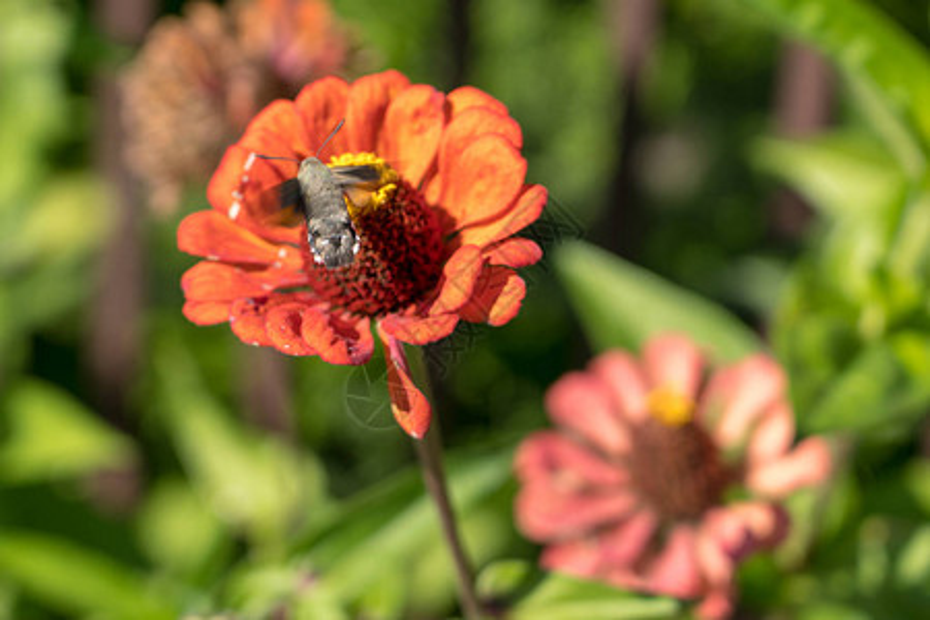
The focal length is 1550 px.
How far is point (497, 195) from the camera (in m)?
0.280
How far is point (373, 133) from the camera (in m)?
0.296
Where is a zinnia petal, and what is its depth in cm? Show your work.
Location: (404, 389)
Endpoints: (379, 325), (420, 437)
Apparent span = √((420 - 379)² + (437 - 325)²) = 119 px
Actual span ≈ 2.0 cm
Depth = focal length · actual span / apparent span = 1550 · 2.0 / 119 = 26.1 cm
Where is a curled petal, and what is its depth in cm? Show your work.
Location: (567, 511)
Endpoints: (517, 513), (635, 507)
Apparent span = √((635 - 517)² + (513 - 507)²) = 118 px
Actual span ≈ 2.9 cm
Depth = focal length · actual span / apparent span = 1550 · 2.9 / 118 = 38.1 cm
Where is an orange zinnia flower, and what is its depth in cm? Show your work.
Location: (393, 224)
Endpoints: (187, 294), (525, 170)
Apparent span = √((525 - 187)² + (294 - 170)²) = 360 px
Actual span ≈ 6.7 cm
Depth = focal length · actual span / apparent span = 1550 · 6.7 / 360 = 28.8 cm
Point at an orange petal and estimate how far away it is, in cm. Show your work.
Location: (230, 242)
Endpoints: (178, 226), (300, 261)
Apparent span = √((300 - 178)² + (261 - 226)²) = 127 px
Actual span ≈ 2.4 cm
Depth = focal length · actual span / apparent span = 1550 · 2.4 / 127 = 29.3 cm
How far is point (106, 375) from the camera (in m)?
0.553
